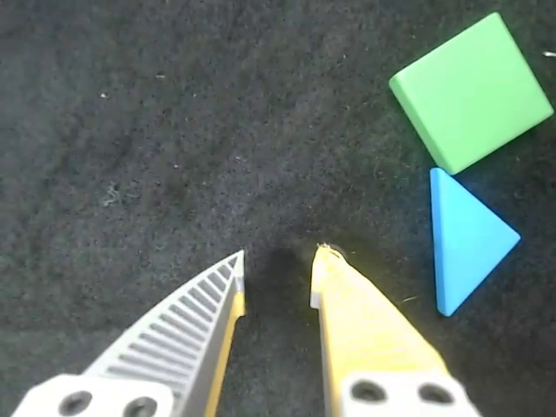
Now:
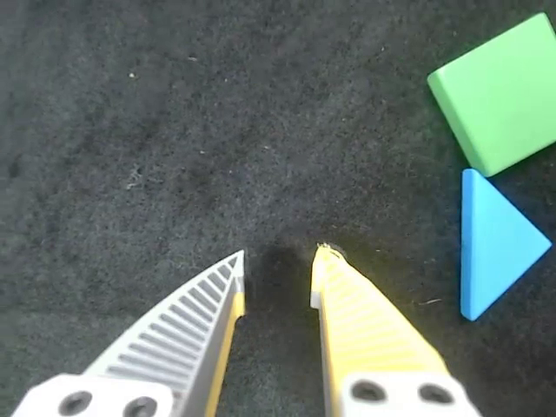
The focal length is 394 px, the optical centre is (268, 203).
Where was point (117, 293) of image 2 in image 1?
[102, 307]
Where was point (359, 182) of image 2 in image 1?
[329, 187]
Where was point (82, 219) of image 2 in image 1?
[64, 237]
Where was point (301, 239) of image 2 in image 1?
[276, 245]
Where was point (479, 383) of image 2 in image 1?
[460, 377]
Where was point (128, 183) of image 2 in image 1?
[105, 200]
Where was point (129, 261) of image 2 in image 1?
[111, 275]
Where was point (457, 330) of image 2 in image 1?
[436, 326]
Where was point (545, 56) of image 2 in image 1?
[501, 54]
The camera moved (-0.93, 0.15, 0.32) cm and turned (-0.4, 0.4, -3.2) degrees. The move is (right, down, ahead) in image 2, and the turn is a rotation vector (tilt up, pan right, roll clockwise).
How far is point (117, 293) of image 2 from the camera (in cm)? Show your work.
In image 1: (102, 307)
Lens distortion: small
Corrected for the turn = (102, 307) rotated by (0.4, -0.4, 3.2) degrees = (94, 295)
Parallax in x = 94 - 117 = -23 px
Pixels from centre = 94 - 268 = -174 px
Depth = (focal length * move right - pixels from centre * move ahead) / parallax = (394 * (-0.93) - (-174) * 0.32) / (-23) = (-366.42 - (-55.68)) / (-23) = -310.74 / (-23) = 13.5 cm
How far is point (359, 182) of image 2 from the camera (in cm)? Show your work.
In image 1: (329, 187)
Lens distortion: small
Corrected for the turn = (329, 187) rotated by (0.4, -0.4, 3.2) degrees = (327, 188)
Parallax in x = 327 - 359 = -32 px
Pixels from centre = 327 - 268 = 59 px
Depth = (focal length * move right - pixels from centre * move ahead) / parallax = (394 * (-0.93) - 59 * 0.32) / (-32) = (-366.42 - 18.88) / (-32) = -385.3 / (-32) = 12.0 cm
